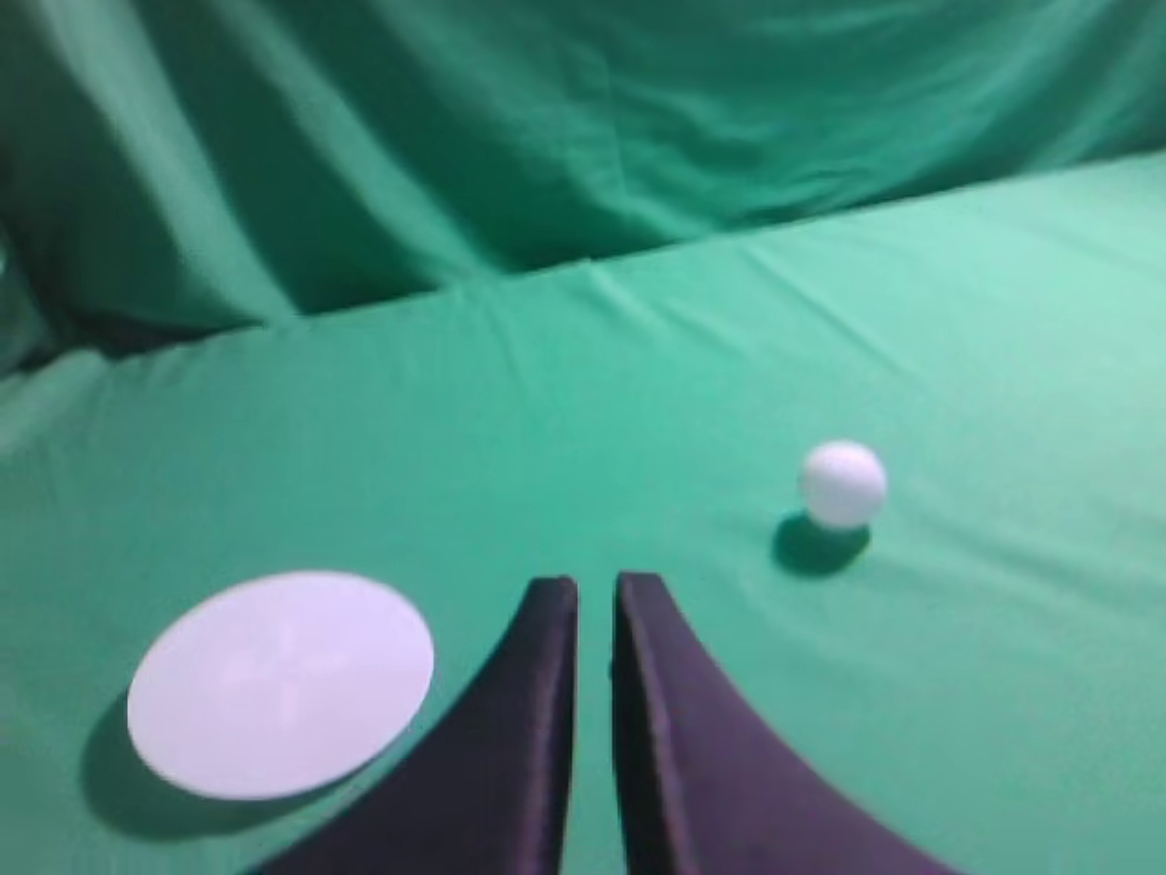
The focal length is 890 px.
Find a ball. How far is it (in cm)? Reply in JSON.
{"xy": [844, 474], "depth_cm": 40.5}
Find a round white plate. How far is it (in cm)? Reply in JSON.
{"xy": [285, 682], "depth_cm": 36.8}
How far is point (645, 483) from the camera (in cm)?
47.5
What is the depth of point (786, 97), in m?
0.787
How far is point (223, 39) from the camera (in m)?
0.645
